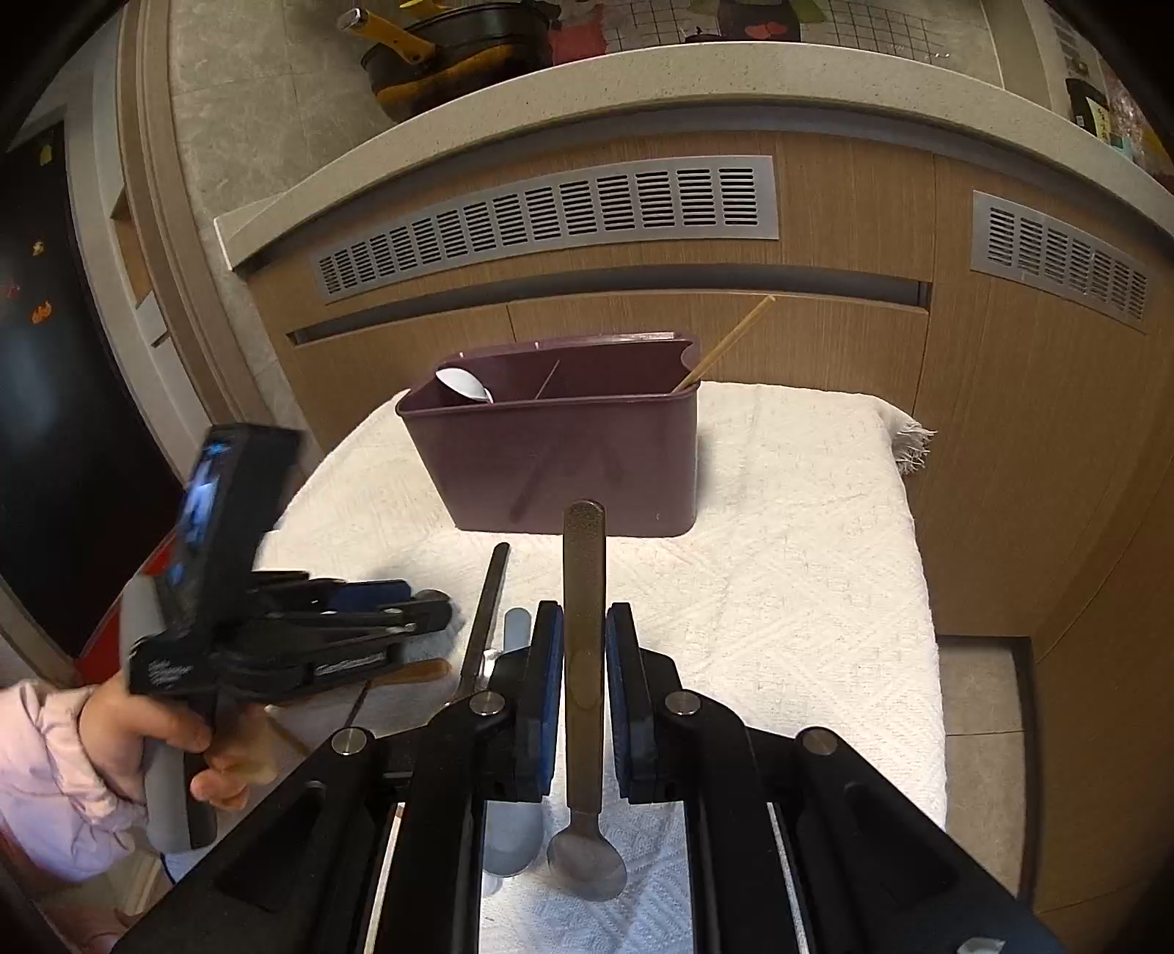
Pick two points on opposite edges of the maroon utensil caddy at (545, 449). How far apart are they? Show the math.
Actual size: about 13.4 cm
Edges: (544, 532), (548, 340)
Size in pixels = sqrt((548 - 544)^2 + (532 - 340)^2) = 192 px
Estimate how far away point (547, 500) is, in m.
0.29
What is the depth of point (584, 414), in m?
0.24
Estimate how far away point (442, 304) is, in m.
0.50
